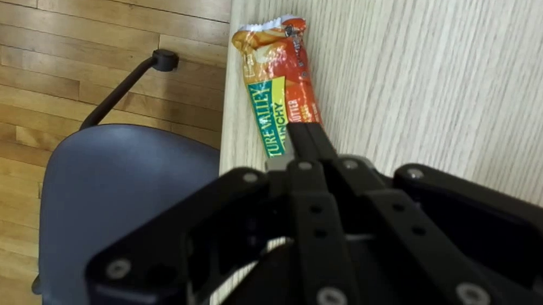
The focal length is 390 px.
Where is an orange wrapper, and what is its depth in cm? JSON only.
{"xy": [283, 59], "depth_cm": 23.6}
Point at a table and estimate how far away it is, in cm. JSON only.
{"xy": [424, 51], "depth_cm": 24.4}
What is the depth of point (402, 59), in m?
0.247
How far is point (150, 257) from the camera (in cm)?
8.8
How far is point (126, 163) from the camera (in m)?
0.616
